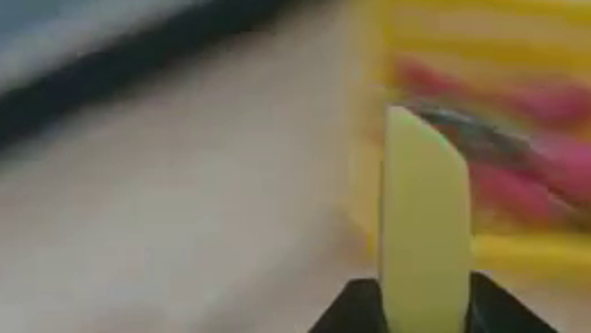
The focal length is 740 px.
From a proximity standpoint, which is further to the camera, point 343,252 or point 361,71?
point 343,252

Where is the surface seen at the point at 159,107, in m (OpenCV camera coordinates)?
(-0.055, -0.024, 0.308)

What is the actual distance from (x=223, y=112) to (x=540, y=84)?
13.2 cm

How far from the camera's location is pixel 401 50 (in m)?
0.307

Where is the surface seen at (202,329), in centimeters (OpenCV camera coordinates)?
(-3.3, 5.9, 26.6)

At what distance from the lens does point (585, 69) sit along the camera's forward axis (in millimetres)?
316

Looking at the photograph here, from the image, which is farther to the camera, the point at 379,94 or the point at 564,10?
the point at 564,10

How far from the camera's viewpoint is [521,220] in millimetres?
271

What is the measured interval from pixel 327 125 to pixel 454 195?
212mm

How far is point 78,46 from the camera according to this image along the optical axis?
0.301 m

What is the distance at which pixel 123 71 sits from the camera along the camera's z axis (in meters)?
0.303

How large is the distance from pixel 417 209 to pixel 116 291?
0.618ft

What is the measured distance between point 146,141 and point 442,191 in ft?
0.694

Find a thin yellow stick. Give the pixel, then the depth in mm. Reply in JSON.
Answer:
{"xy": [422, 327], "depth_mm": 91}

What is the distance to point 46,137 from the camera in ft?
0.962

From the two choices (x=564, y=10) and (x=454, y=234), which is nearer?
(x=454, y=234)

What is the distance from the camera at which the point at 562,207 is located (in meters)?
0.272

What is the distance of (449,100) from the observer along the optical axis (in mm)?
268
